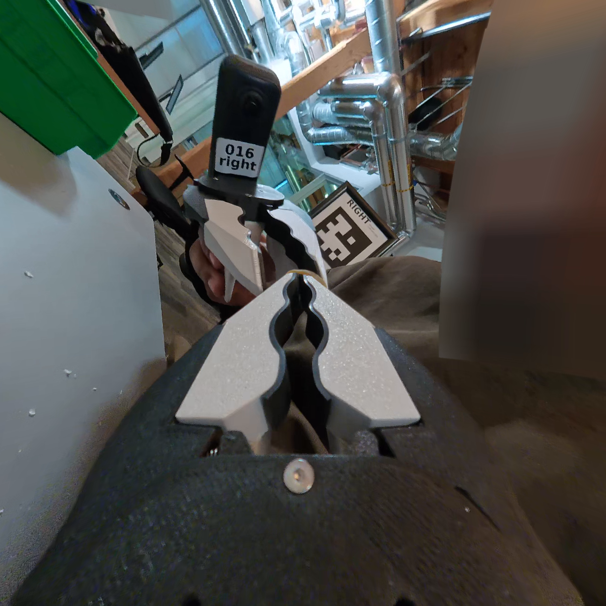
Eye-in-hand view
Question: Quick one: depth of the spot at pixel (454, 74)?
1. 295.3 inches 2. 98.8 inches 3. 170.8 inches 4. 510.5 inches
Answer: 2. 98.8 inches

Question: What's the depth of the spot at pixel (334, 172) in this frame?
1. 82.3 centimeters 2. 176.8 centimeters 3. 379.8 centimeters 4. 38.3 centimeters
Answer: 3. 379.8 centimeters

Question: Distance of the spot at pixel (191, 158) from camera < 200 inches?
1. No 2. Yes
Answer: 2. Yes

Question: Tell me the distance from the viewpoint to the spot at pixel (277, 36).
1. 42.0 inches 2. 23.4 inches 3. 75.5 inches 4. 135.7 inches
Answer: 4. 135.7 inches

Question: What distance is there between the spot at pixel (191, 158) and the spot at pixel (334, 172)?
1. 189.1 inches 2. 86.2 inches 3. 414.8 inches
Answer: 2. 86.2 inches

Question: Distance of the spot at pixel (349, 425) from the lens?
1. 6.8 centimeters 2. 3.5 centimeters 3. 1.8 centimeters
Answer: 1. 6.8 centimeters

